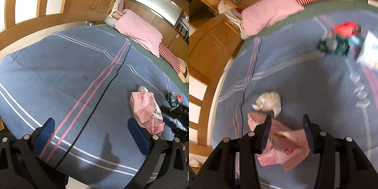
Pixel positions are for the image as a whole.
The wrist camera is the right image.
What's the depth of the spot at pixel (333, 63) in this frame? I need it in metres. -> It's roughly 0.159 metres from the lens.
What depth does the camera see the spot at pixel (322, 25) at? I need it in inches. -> I'd estimate 9.0 inches.
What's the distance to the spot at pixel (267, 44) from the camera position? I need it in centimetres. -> It's 34.6 centimetres away.
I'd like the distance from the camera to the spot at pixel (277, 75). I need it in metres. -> Close to 0.229 metres.
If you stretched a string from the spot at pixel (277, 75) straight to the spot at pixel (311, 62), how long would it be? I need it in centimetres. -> Estimated: 9.1 centimetres.
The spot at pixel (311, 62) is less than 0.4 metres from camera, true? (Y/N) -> Y
